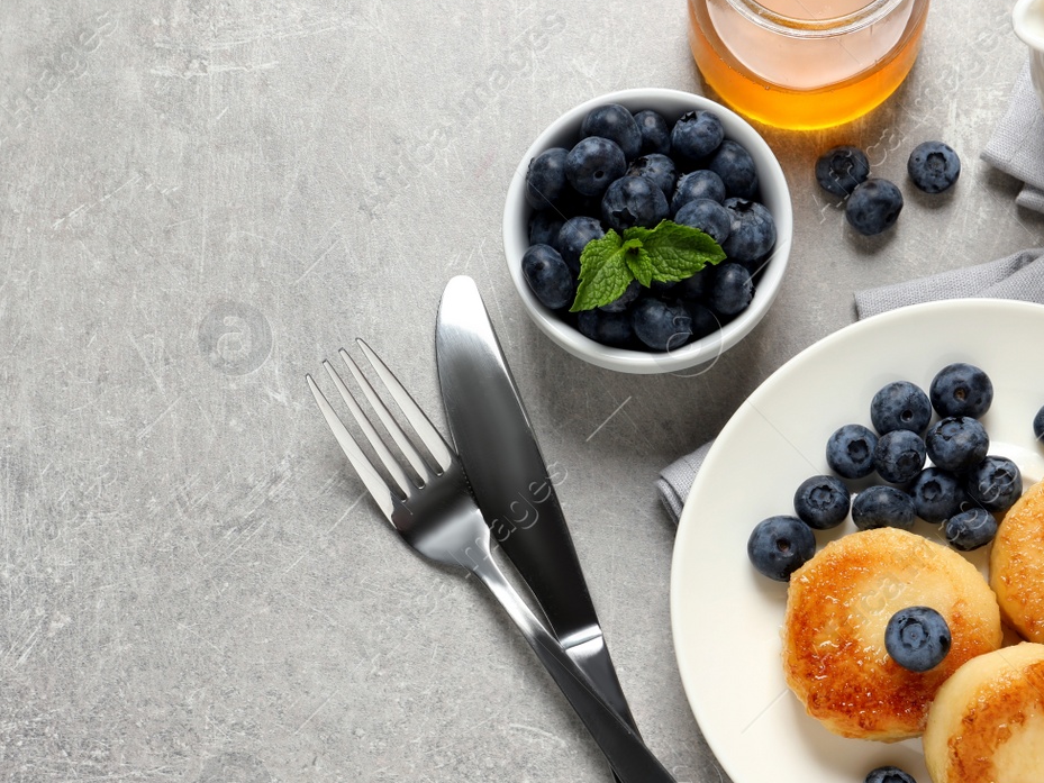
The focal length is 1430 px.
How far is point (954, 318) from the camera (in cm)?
37.0
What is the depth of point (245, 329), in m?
0.410
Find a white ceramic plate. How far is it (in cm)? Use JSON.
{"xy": [754, 607], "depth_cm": 37.8}
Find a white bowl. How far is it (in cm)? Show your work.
Position in the image: (763, 280)
Edge pixels: (547, 334), (760, 136)
Span in the image = √((760 − 547)² + (334 − 136)²) = 291 px
Real span ≈ 7.5 cm
Depth = focal length × real span ÷ span in the image = 1430 × 7.5 ÷ 291 = 36.9 cm
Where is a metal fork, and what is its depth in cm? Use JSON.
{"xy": [466, 544], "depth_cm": 39.7}
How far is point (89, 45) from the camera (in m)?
0.418
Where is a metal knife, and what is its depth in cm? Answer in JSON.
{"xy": [582, 638], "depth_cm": 39.7}
